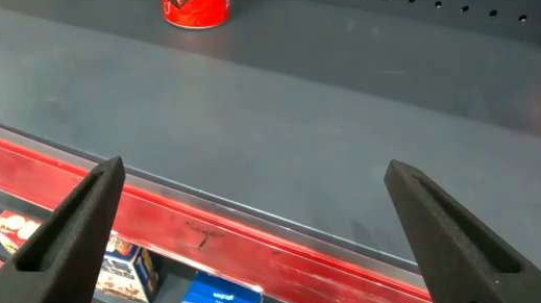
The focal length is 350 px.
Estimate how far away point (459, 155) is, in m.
0.21
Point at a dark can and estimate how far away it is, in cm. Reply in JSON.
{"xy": [194, 9], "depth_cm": 29.7}
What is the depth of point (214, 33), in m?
0.29
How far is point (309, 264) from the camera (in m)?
0.17
